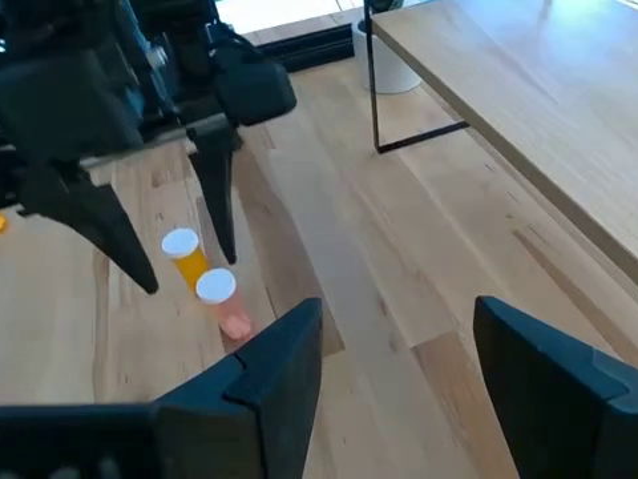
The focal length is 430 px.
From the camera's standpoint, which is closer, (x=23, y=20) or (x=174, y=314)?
(x=23, y=20)

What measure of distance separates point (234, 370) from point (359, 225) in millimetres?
345

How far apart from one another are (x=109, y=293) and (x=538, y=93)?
0.380 metres

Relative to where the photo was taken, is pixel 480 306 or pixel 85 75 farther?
pixel 85 75

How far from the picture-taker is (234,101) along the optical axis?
251mm

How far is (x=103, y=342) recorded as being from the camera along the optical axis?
0.362m

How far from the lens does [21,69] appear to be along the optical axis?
0.601 feet

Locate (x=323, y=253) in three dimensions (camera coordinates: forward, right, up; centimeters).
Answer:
(39.0, 0.5, -1.3)

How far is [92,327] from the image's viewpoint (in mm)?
374

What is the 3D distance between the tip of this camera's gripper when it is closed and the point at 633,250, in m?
0.130

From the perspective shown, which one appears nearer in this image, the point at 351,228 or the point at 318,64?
the point at 351,228

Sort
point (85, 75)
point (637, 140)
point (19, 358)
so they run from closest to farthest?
1. point (85, 75)
2. point (637, 140)
3. point (19, 358)

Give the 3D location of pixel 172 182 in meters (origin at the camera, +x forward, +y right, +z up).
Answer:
(0.495, -0.161, 0.063)

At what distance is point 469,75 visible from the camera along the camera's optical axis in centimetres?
28.7

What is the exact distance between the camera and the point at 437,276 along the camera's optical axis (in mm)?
354

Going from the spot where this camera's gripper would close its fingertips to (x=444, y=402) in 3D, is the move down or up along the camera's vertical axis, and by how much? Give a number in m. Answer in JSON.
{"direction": "down", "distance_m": 0.092}

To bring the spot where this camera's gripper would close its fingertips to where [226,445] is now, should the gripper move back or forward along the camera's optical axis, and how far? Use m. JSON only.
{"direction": "back", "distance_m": 0.057}

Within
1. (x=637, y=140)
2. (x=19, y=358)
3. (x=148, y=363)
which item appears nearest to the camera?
(x=637, y=140)

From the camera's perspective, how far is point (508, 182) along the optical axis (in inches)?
16.39

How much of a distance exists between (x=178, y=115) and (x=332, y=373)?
19.9 cm

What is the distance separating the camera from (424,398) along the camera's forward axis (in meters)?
0.287

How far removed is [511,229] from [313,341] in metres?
0.338

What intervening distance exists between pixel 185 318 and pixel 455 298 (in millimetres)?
222

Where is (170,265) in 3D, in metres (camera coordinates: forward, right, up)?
(0.409, -0.134, -0.024)

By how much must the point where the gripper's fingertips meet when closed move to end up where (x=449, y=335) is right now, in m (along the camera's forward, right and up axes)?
(0.208, 0.077, -0.054)

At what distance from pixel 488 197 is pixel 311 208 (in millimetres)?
176

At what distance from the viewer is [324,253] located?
0.390 metres
